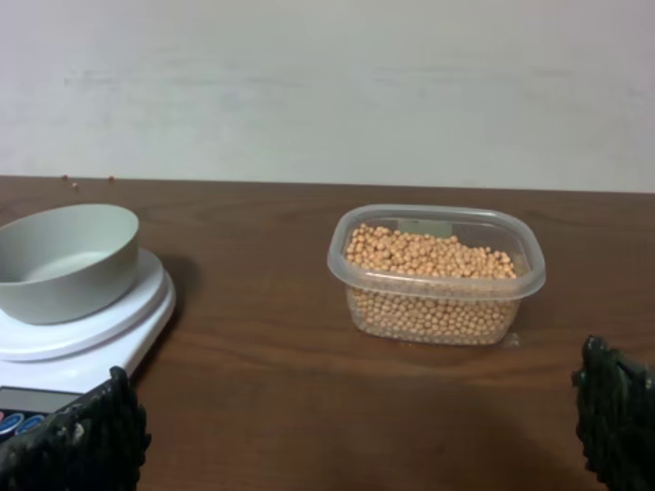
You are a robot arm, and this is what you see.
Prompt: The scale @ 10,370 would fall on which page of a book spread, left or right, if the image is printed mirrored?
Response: right

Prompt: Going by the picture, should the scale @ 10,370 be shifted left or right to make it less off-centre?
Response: right

